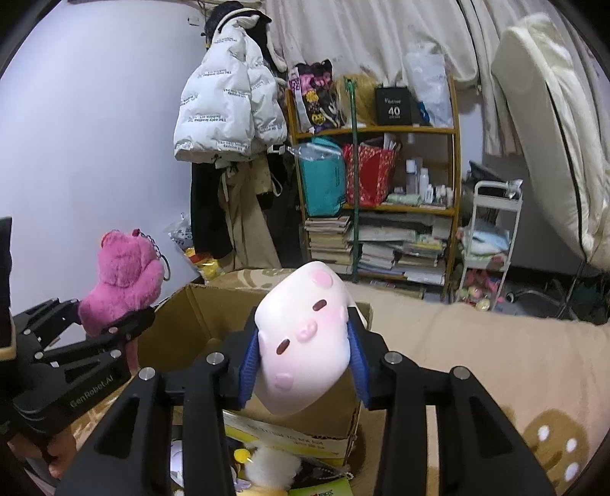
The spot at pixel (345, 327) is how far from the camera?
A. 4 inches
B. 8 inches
A

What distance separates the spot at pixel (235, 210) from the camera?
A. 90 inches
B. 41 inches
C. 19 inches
B

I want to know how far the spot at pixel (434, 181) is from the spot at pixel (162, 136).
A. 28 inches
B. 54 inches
B

